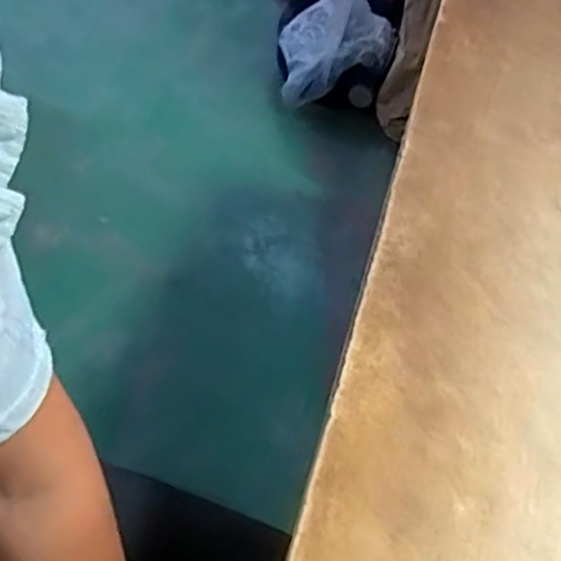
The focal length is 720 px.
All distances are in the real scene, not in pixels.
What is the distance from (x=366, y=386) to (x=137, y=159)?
4.214ft

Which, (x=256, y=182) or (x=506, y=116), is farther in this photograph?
(x=256, y=182)

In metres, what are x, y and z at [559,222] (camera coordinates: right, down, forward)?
(0.179, -0.037, 0.459)

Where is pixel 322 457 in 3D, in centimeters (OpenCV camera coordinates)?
(2.0, 8.1, 34.1)

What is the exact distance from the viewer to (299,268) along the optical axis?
4.654 feet

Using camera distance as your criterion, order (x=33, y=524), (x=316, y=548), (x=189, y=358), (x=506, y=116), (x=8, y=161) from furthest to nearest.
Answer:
(x=189, y=358) → (x=506, y=116) → (x=33, y=524) → (x=316, y=548) → (x=8, y=161)

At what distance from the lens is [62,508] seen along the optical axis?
0.391 meters

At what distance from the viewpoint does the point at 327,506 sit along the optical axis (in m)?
0.327

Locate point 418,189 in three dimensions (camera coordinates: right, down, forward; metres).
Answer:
(0.091, -0.060, 0.472)

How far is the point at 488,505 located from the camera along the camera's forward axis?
332 millimetres

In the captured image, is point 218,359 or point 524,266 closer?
point 524,266

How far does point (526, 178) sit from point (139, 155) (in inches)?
47.50

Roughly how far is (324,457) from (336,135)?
1.463 meters

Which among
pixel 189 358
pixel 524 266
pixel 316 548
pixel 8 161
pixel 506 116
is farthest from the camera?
pixel 189 358

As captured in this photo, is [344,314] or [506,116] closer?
[506,116]

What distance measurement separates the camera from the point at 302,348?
1.312 meters

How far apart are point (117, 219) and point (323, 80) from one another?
0.651 meters

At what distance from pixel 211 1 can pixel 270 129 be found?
616mm

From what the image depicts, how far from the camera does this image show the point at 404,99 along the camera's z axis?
167.2 cm

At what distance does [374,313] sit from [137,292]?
0.997 metres

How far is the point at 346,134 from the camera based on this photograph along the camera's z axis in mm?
1741

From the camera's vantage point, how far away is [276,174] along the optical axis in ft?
5.296

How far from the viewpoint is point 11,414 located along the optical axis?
341 millimetres
